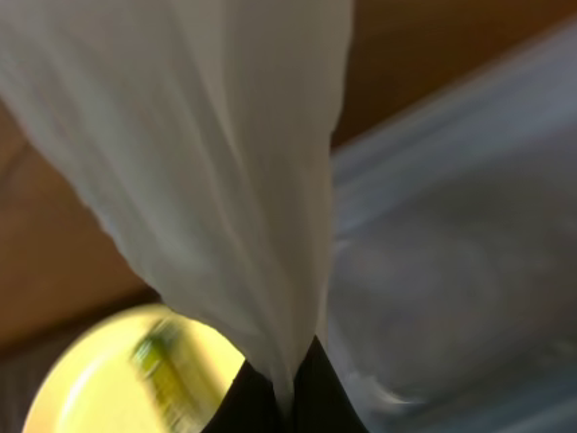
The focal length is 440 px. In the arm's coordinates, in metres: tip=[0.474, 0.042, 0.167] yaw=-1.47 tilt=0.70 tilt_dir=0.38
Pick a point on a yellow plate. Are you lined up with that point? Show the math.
Yellow plate: pixel (92, 414)
Where the gripper would land, going straight down: (348, 338)
Gap right in the picture: about -0.166 m
Gap up in the picture: about -0.051 m
Picture right, in the arm's axes = (cos(yaw), sin(yaw)) = (cos(-1.47), sin(-1.47)) = (0.101, -0.995)
Picture up, in the arm's axes = (-sin(yaw), cos(yaw)) = (0.995, 0.101)
Move = gap right * picture right + gap up * picture up = -0.166 * (0.101, -0.995) + (-0.051) * (0.995, 0.101) = (-0.068, 0.160) m
Goal = tip + move = (0.474, 0.042) + (-0.068, 0.160) = (0.406, 0.202) m
Length of the move = sqrt((-0.068)^2 + 0.160^2) = 0.174 m
Lined up (within 0.02 m)? 0.174 >= 0.02, so no
